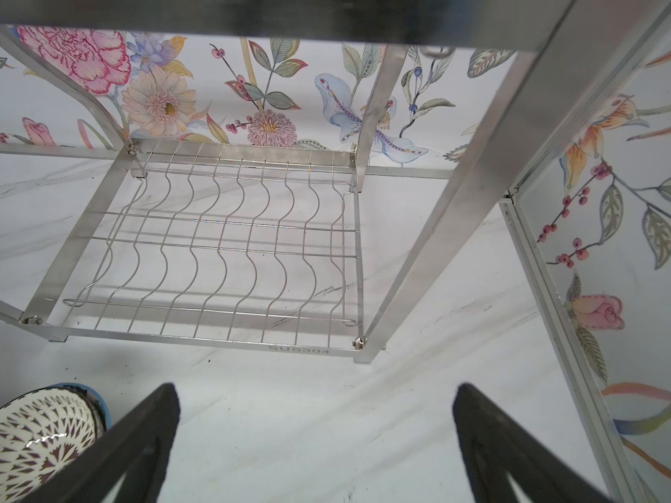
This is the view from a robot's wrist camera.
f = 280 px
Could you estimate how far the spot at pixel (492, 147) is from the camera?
about 10 centimeters
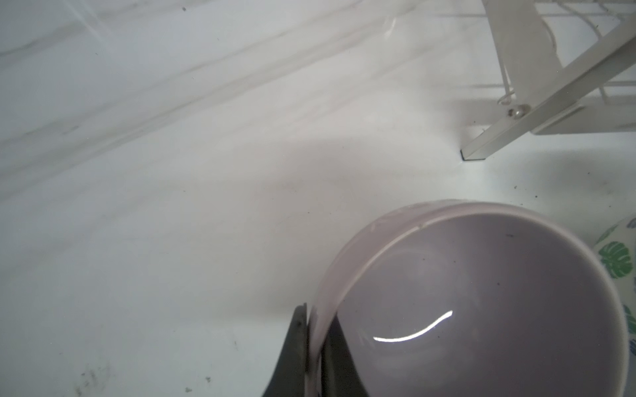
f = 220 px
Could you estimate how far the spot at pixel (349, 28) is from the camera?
about 23 centimeters
